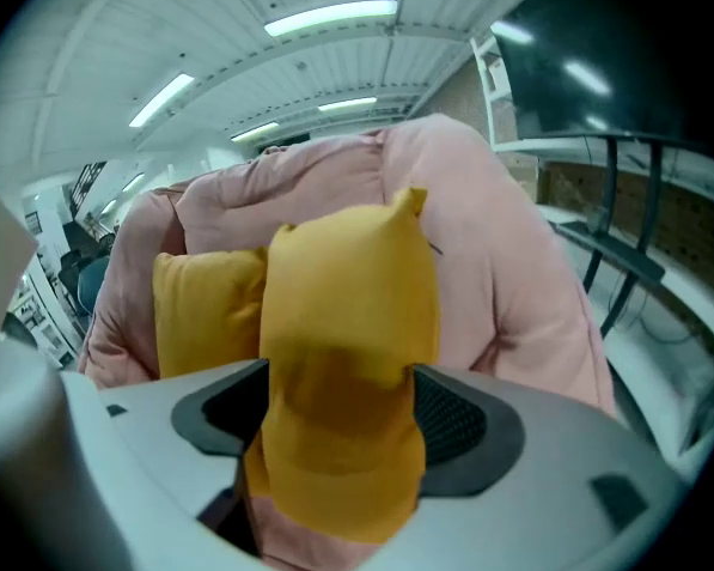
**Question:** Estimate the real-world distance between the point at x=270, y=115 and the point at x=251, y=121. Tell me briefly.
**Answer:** Somewhere around 18.3 inches.

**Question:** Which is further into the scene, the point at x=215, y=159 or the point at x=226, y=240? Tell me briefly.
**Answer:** The point at x=215, y=159 is further away.

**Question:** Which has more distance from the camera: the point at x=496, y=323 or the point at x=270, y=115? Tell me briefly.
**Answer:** The point at x=270, y=115, by depth.

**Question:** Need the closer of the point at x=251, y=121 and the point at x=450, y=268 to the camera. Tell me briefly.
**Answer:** It looks like the point at x=450, y=268 is nearer.

